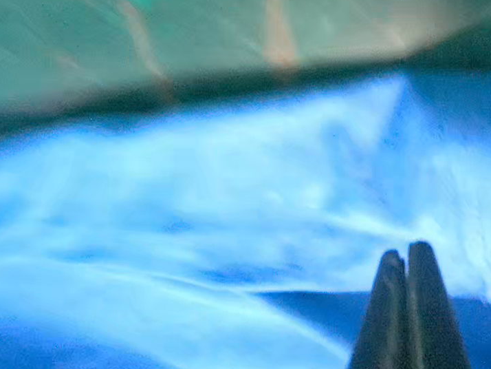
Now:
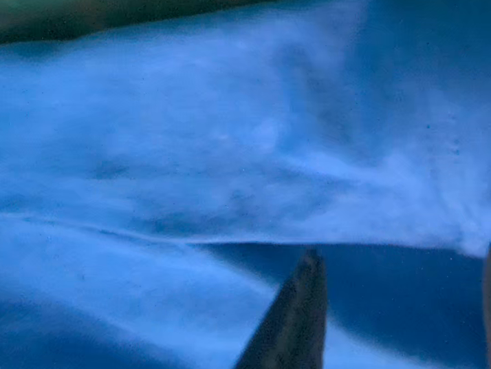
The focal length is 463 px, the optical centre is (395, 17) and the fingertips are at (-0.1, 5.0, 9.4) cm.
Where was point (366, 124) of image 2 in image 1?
[400, 190]
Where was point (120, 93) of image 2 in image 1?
[188, 160]
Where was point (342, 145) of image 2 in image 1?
[379, 207]
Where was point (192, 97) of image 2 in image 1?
[249, 163]
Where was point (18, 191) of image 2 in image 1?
[97, 244]
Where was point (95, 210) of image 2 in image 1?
[162, 261]
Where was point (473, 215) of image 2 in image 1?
out of view
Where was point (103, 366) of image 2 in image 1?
out of view
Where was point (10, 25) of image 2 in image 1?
[97, 101]
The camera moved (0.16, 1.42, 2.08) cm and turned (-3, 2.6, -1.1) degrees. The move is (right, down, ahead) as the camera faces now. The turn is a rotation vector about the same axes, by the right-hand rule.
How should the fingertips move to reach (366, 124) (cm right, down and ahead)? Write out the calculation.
Match in image 1: (400, 190)
Lens distortion: small, but non-square pixels can throw off triangulation
Depth ≈ 11.5 cm
Right of the camera ≈ -0.7 cm
Down from the camera ≈ 2.5 cm
From the fingertips = (right, down, depth) - fingertips = (-0.7, 2.5, 11.5) - (-0.1, 5.0, 9.4) = (-0.6, -2.5, 2.1) cm
Between the fingers? no
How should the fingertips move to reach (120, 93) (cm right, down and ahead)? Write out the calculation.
Match in image 1: (188, 160)
Lens distortion: small
Without the rotation = (188, 160) rotated by (3, -2.6, 1.1) degrees = (163, 132)
Parallax in x = 163 - 120 = 43 px
Pixels from centre = 163 - 395 = -232 px
Depth = (focal length · move right - pixels from centre · move ahead) / parallax = (463 · 0.16 - (-232) · 2.08) / 43 = (74.08 - (-482.56)) / 43 = 556.64 / 43 = 12.9 cm
Right of the camera = (x - centre x) · depth / focal length = (120 - 395) · 12.9 / 463 = -7.7 cm
Down from the camera = (y - centre y) · depth / focal length = (93 - 17) · 12.9 / 463 = 2.1 cm
From the fingertips = (right, down, depth) - fingertips = (-7.7, 2.1, 12.9) - (-0.1, 5.0, 9.4) = (-7.6, -2.9, 3.5) cm
Between the fingers? no
